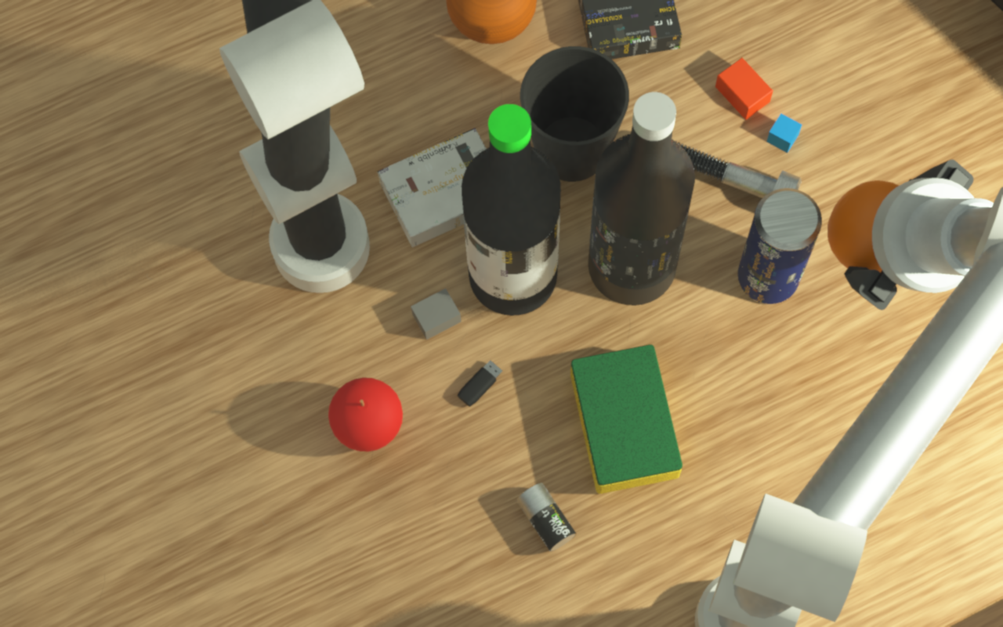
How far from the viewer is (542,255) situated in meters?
1.459

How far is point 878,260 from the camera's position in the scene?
52.71 inches

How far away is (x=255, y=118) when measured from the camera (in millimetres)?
1164

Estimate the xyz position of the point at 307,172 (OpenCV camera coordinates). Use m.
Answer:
(-0.141, -0.102, 1.345)

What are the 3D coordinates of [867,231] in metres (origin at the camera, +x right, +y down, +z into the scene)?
(0.273, -0.061, 1.379)

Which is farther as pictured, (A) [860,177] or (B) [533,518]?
(A) [860,177]

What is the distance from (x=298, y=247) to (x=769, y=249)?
0.387 m

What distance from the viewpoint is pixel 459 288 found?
157.8 centimetres

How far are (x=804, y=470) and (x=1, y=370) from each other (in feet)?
2.223

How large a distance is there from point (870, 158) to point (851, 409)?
9.05 inches

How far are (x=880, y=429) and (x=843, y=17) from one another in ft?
2.187

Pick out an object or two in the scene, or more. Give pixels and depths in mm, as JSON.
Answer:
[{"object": "bottle", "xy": [512, 218], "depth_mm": 1381}, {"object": "sponge", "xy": [625, 418], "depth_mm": 1502}]

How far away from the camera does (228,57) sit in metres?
1.130

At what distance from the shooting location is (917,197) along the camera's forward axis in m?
1.324

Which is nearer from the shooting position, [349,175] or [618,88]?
[349,175]

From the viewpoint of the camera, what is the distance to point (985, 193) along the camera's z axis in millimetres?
1601

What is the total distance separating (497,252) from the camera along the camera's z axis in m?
1.435
